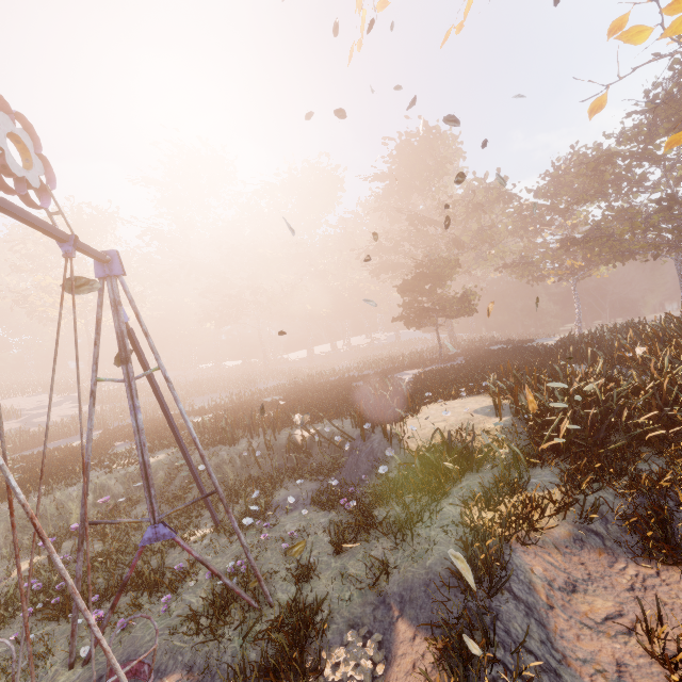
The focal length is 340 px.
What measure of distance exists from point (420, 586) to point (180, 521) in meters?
7.07

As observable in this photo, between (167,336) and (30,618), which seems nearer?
(30,618)

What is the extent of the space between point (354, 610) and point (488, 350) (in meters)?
27.0

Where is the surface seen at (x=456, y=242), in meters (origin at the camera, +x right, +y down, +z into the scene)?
(11.91, -10.15, 35.12)

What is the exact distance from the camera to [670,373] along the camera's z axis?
8.45m

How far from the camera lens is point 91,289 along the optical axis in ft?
15.8

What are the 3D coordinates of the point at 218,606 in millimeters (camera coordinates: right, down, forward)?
(-1997, 4352, 5582)

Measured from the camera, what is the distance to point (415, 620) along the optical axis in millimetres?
4750

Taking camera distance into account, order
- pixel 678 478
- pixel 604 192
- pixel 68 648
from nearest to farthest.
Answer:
pixel 68 648, pixel 678 478, pixel 604 192

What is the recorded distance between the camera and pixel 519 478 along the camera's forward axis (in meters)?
7.68

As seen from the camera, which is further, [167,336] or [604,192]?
[167,336]

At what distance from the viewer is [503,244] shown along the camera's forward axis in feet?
145

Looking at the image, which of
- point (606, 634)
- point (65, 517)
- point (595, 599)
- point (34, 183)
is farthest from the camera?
point (65, 517)

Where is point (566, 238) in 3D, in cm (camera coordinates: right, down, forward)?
(2334, -1065, 3531)

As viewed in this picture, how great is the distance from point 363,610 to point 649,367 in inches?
481

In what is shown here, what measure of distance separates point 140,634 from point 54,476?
409 inches

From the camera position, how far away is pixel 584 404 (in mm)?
9633

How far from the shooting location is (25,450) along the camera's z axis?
25.2 meters

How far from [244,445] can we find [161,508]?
3263mm

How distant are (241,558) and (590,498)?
7.07m

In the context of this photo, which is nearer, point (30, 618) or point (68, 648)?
point (68, 648)

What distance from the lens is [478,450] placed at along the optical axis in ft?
28.8

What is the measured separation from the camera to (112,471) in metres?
12.9
